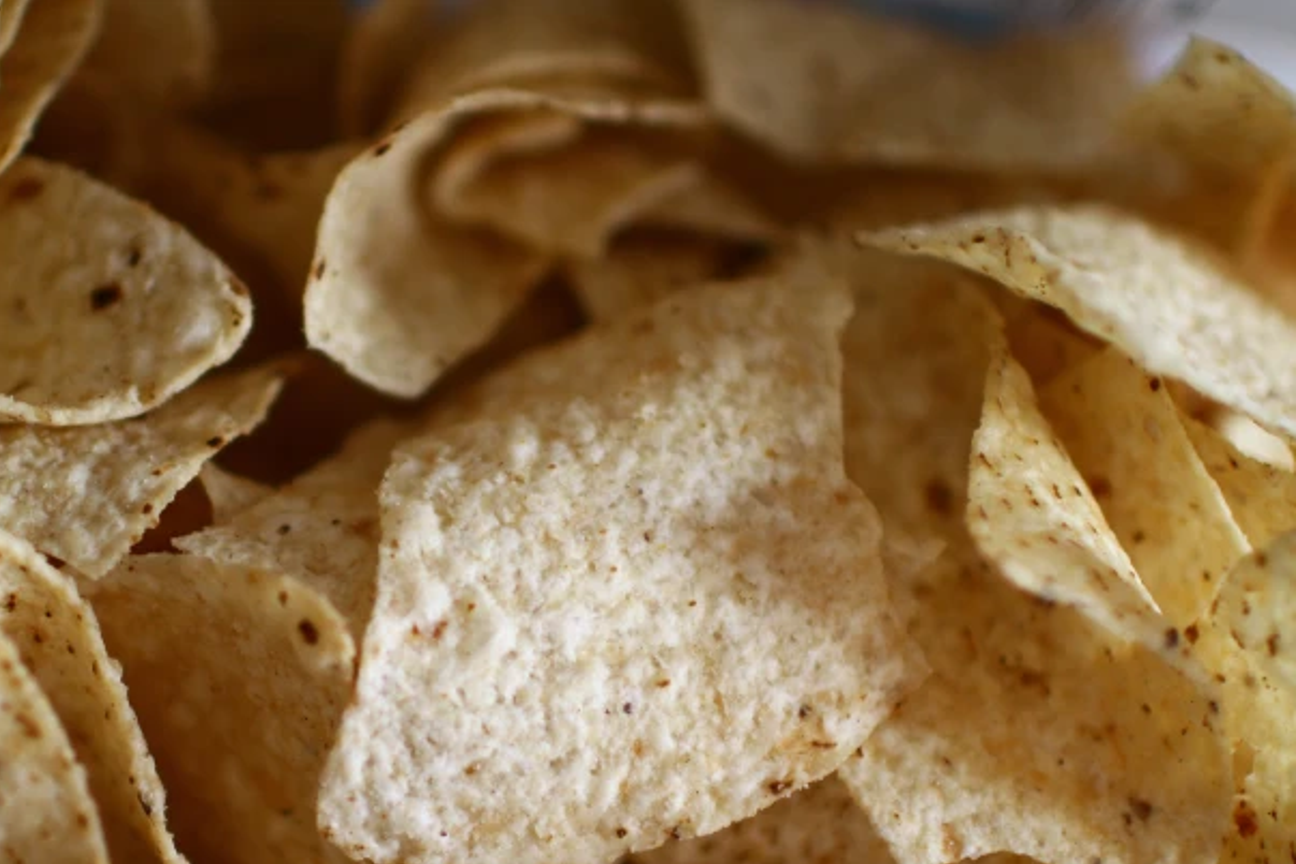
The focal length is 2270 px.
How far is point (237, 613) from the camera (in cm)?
18.6
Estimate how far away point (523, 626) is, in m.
0.184
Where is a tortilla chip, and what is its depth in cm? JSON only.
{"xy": [1002, 650], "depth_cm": 19.7}
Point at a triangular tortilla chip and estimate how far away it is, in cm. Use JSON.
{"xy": [652, 611], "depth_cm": 18.6}
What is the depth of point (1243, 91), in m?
0.215
